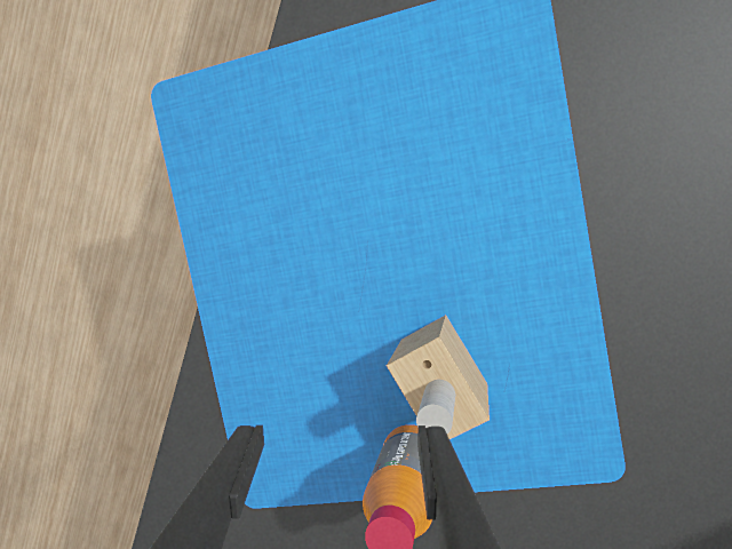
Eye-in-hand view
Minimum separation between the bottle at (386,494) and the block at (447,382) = 0.024 metres
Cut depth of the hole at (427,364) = 0.005 metres
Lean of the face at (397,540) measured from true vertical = 90°
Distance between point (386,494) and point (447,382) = 0.084 metres
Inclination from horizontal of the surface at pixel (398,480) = 64°
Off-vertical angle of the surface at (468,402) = 89°
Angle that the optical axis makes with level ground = 76°
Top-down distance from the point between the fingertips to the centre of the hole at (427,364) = 0.040 metres
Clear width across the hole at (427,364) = 0.006 metres
